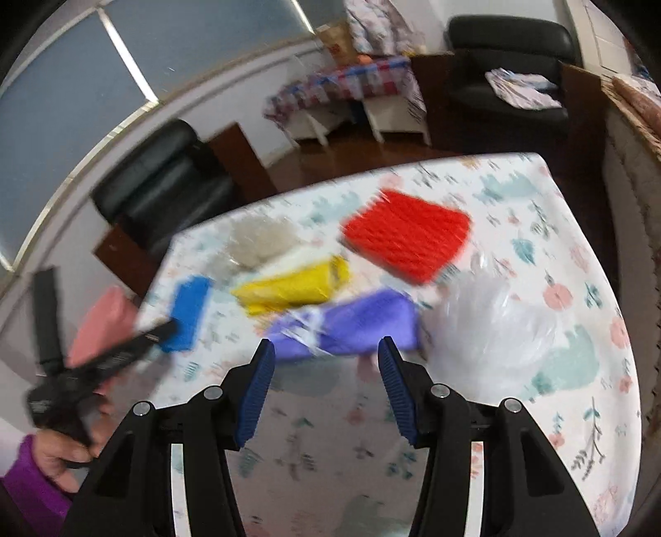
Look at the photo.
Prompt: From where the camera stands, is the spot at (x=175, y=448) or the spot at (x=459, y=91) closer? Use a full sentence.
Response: Comparing how far the spot at (x=175, y=448) and the spot at (x=459, y=91) are from the camera, the nearer is the spot at (x=175, y=448).

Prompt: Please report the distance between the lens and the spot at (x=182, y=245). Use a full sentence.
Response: The camera is separated from the spot at (x=182, y=245) by 33.8 centimeters.

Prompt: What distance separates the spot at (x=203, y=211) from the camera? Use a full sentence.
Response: From the lens, the spot at (x=203, y=211) is about 101.4 centimeters away.

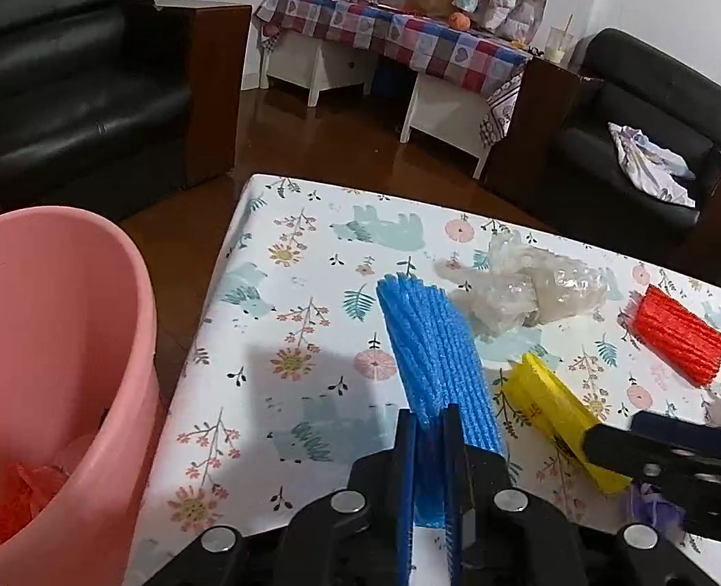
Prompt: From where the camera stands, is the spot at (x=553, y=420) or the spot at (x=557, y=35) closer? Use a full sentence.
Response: Comparing how far the spot at (x=553, y=420) and the spot at (x=557, y=35) are from the camera, the nearer is the spot at (x=553, y=420).

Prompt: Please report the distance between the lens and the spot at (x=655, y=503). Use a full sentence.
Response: The camera is separated from the spot at (x=655, y=503) by 15.7 centimeters.

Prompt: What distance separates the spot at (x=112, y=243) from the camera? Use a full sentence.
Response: From the lens, the spot at (x=112, y=243) is about 20.0 centimeters away.

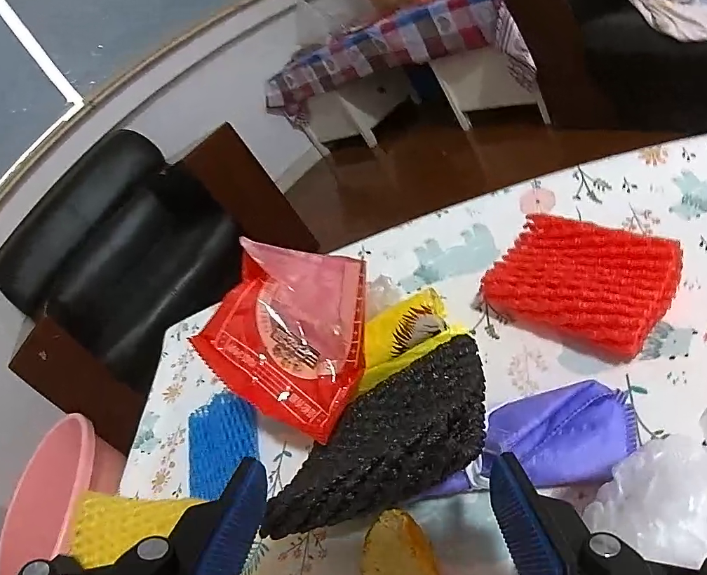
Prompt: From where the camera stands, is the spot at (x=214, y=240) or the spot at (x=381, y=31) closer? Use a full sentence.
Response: Comparing how far the spot at (x=214, y=240) and the spot at (x=381, y=31) are from the camera, the nearer is the spot at (x=214, y=240).

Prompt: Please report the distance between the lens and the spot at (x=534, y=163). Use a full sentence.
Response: The camera is separated from the spot at (x=534, y=163) by 119.1 centimeters.

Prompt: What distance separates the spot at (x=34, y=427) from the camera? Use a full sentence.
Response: From the lens, the spot at (x=34, y=427) is about 144.5 centimeters away.

